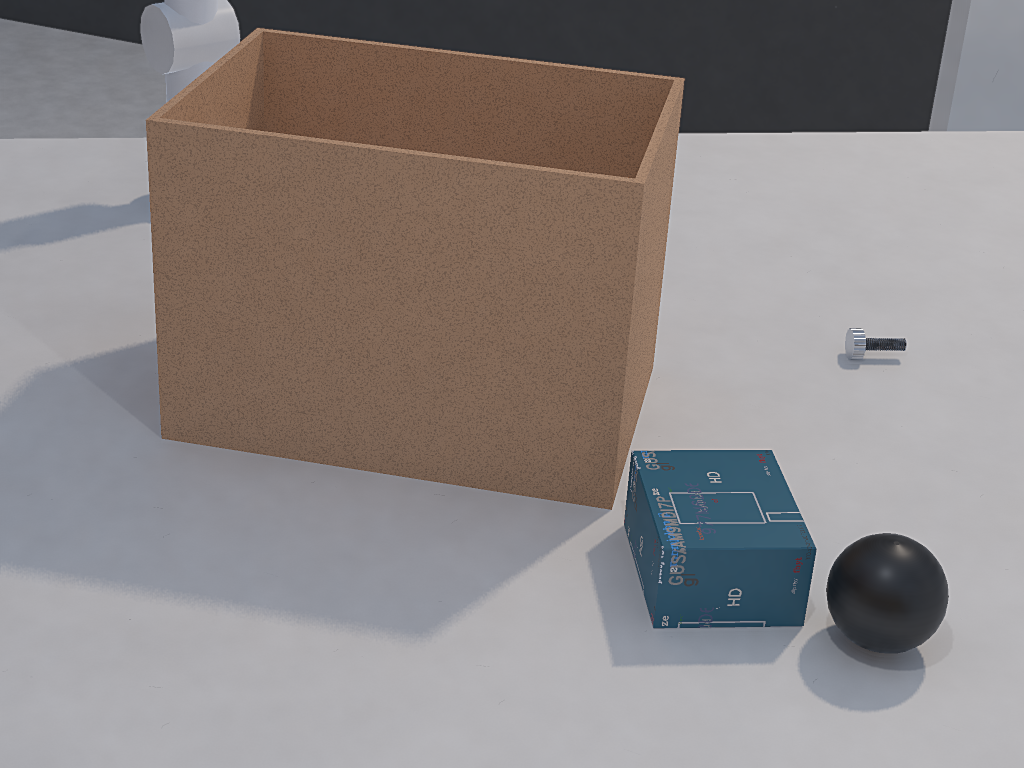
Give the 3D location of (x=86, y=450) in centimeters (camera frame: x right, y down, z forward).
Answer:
(-27.5, 4.3, 109.3)

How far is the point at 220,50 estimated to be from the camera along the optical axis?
1381 millimetres

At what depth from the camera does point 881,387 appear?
123.2cm

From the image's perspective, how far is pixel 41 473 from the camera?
106.6cm

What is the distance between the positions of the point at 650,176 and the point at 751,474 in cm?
18.7

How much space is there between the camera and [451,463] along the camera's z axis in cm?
107.4

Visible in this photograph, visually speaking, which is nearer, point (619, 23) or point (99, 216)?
point (99, 216)

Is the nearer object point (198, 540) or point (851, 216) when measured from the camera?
point (198, 540)

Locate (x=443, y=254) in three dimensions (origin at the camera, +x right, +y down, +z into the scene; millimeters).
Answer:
(-41, -77, 1007)

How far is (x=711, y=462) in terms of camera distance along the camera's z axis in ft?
3.336

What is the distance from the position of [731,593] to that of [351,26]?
3137 mm

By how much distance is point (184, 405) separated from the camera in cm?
109.5

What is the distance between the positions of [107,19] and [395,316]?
334.6 centimetres

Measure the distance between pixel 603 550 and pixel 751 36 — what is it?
106.85 inches

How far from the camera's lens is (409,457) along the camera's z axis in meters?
1.078

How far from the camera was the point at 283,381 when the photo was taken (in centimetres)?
107.1

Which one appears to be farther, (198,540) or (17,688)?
(198,540)
